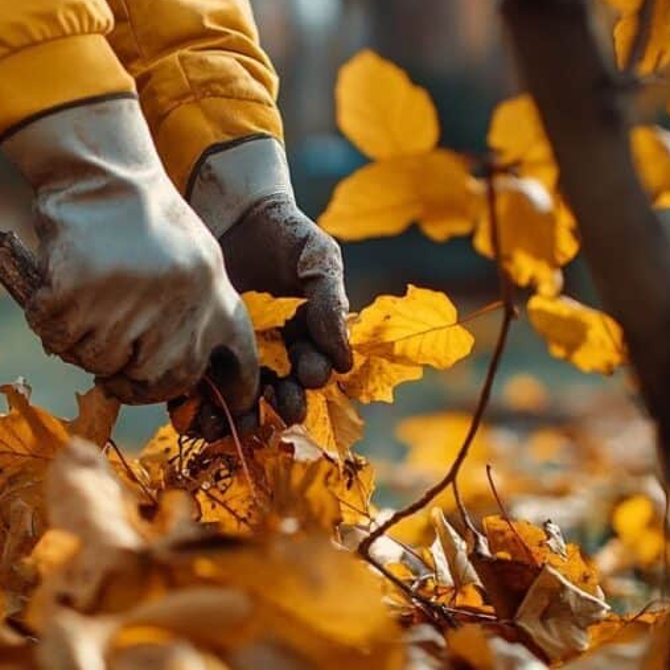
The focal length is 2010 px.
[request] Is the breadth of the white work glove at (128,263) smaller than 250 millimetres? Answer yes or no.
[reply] Yes
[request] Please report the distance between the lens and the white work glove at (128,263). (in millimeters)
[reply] About 1103 millimetres
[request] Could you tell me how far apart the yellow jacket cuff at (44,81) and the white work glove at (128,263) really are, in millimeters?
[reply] About 109 millimetres
